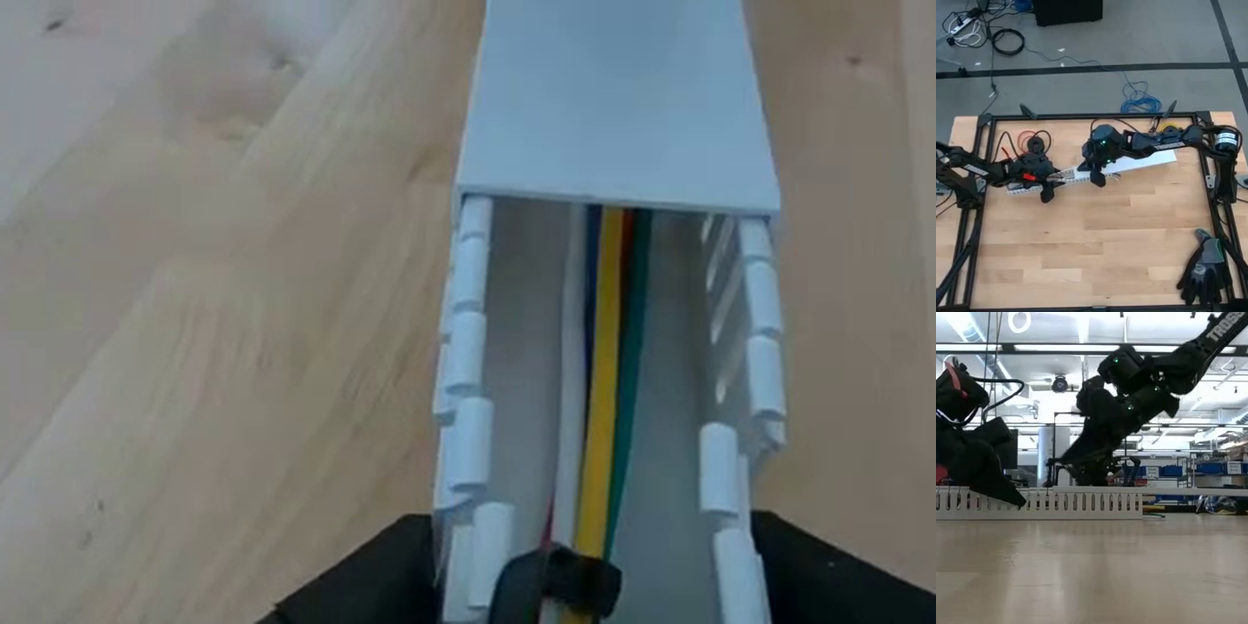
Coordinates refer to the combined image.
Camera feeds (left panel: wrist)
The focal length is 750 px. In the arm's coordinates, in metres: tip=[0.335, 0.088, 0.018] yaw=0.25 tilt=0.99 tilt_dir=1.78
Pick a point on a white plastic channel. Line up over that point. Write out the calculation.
White plastic channel: at (620, 104)
Spot straight below the gripper: (580, 610)
Gap right in the picture ~ 0.002 m
Gap up in the picture ~ 0.055 m
Picture right, in the arm's axes = (cos(yaw), sin(yaw)) = (cos(0.25), sin(0.25)) = (0.969, 0.247)
Picture up, in the arm's axes = (-sin(yaw), cos(yaw)) = (-0.247, 0.969)
Move = gap right * picture right + gap up * picture up = 0.002 * (0.969, 0.247) + 0.055 * (-0.247, 0.969) = (-0.012, 0.054) m
Goal = tip + move = (0.335, 0.088) + (-0.012, 0.054) = (0.323, 0.142) m
Distance to move = sqrt((-0.012)**2 + 0.054**2) = 0.055 m
Lined up before the move (within 0.02 m)? 0.055 >= 0.02, so no
